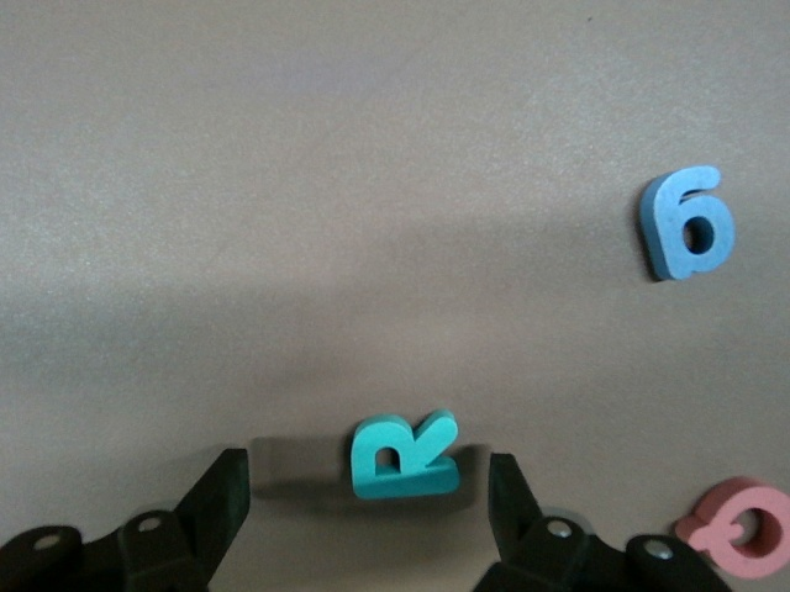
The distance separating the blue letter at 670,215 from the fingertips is 0.130 m.
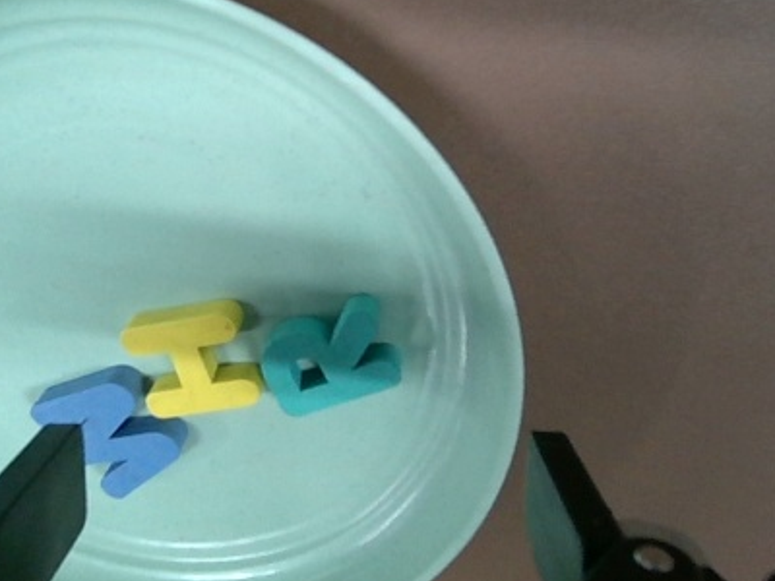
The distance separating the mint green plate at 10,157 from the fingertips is 0.105 m.
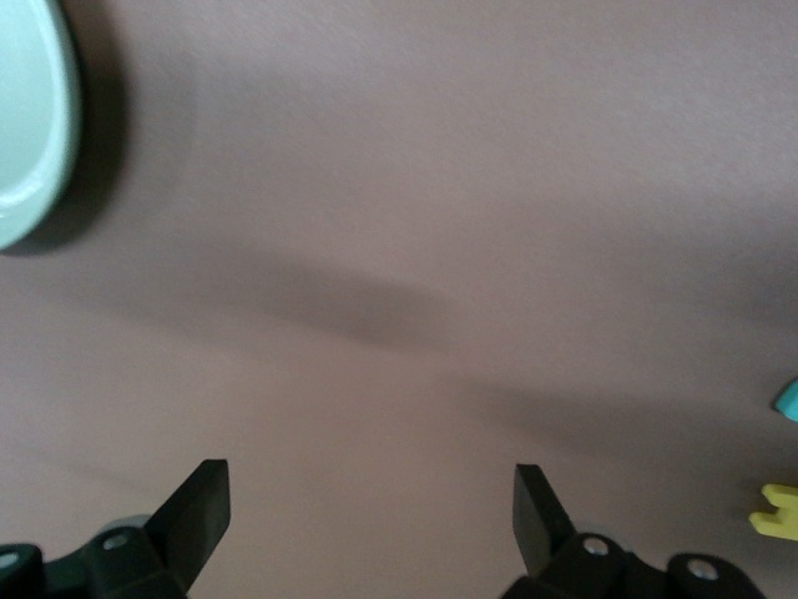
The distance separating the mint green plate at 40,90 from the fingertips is 0.258 m.
